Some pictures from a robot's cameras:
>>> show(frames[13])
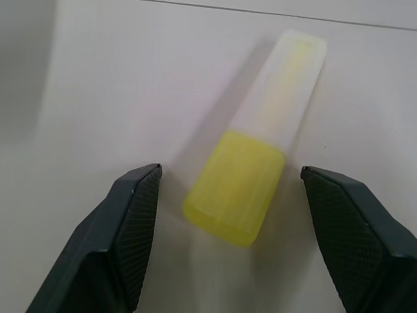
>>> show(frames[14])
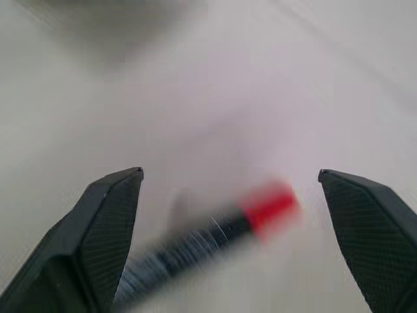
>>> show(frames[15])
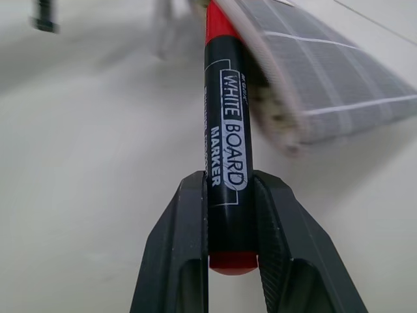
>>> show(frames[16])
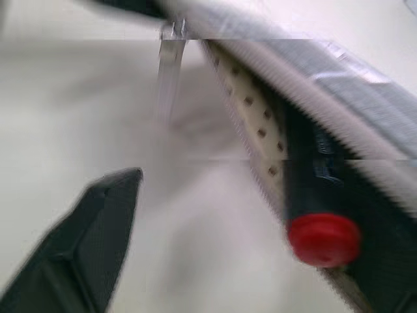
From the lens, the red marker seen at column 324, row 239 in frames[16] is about 6.4cm away.
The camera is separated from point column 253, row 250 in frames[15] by 7.7cm.
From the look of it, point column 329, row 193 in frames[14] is 9.4cm from the camera.
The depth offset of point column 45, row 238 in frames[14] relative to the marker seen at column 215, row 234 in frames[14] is -5.9cm.
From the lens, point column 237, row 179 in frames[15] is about 8.4cm away.
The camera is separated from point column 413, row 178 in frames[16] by 6.1cm.
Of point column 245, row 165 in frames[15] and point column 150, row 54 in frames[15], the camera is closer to point column 245, row 165 in frames[15].
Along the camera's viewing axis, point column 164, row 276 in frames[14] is 10.7cm out.
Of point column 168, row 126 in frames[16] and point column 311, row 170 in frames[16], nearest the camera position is point column 311, row 170 in frames[16].
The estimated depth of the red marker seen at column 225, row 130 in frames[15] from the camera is 9.2cm.
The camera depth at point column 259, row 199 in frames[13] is 8.4cm.
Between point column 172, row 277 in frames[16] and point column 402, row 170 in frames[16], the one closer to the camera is point column 402, row 170 in frames[16].
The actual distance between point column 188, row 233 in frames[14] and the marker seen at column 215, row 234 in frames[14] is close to 1.2cm.
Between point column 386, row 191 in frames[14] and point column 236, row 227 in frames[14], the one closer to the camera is point column 386, row 191 in frames[14].
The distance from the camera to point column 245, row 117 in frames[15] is 9.6cm.
